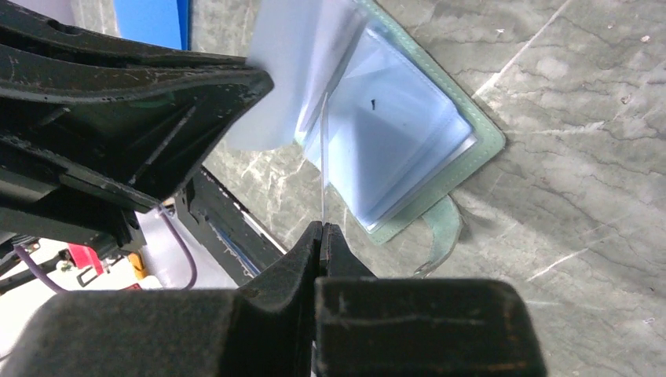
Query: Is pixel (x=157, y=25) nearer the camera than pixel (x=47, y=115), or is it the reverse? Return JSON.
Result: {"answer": "pixel (x=47, y=115)"}
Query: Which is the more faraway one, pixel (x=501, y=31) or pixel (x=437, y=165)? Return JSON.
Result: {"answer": "pixel (x=437, y=165)"}
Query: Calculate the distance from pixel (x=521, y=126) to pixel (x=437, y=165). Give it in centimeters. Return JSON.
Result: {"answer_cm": 4.1}
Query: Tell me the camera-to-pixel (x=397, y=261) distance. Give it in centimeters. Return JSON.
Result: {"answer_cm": 21.2}
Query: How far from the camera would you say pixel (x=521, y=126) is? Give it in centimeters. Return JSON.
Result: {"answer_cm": 13.7}
